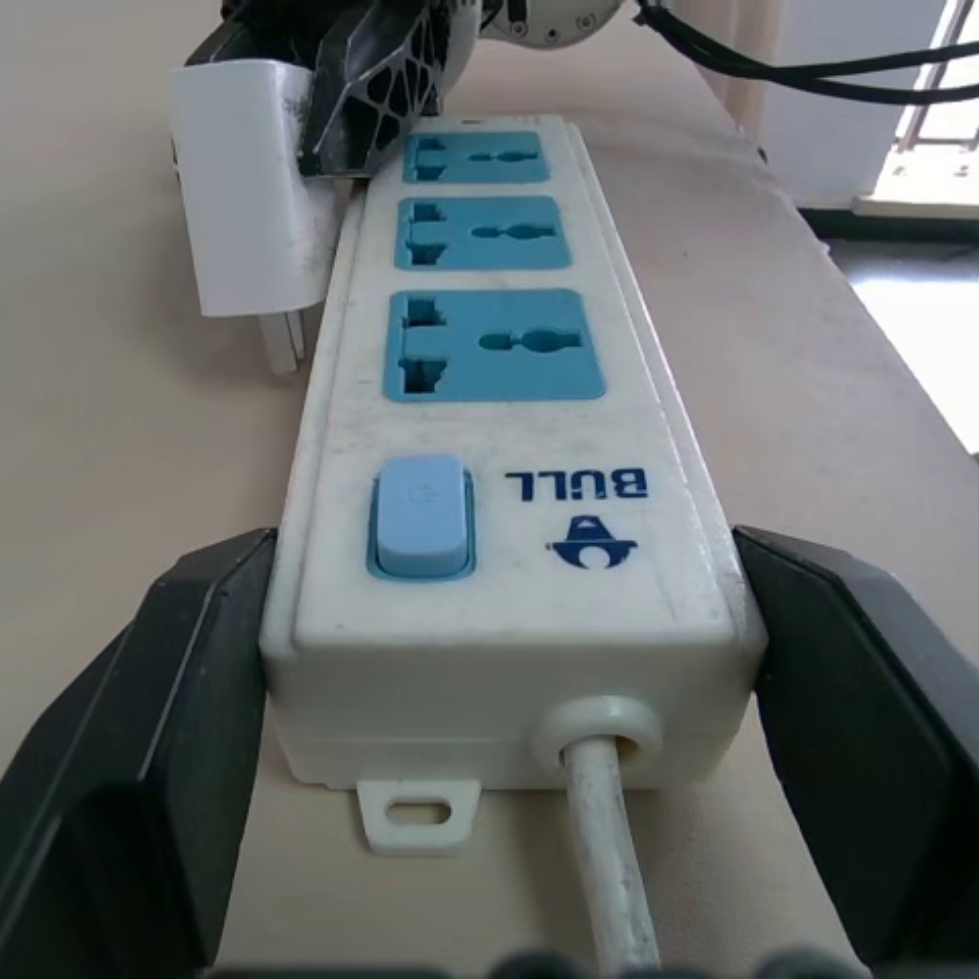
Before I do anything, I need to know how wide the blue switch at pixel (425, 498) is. Somewhere near 1.2 centimeters.
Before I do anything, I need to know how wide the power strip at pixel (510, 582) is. Somewhere near 5.9 centimeters.
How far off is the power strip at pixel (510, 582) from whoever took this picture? Maybe 9.4 centimeters.
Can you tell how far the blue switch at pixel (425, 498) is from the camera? Estimated at 10.0 centimeters.
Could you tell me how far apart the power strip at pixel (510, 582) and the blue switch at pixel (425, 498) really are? My estimate is 1.5 centimeters.
